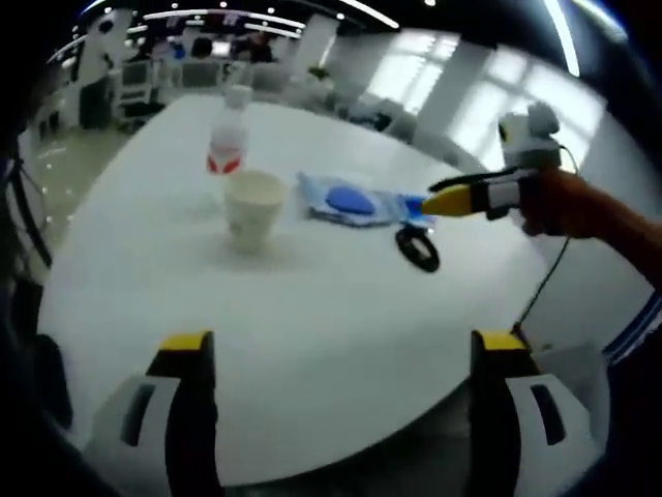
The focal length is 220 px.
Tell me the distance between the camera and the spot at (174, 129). 394 millimetres
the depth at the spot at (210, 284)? 210 millimetres
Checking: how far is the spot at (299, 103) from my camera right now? 2479 millimetres
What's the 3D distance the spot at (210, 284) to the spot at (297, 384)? 140 millimetres
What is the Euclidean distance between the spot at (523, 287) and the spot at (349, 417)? 790 millimetres
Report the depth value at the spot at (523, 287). 588 millimetres
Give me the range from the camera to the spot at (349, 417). 168 millimetres
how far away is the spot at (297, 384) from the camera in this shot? 177 millimetres
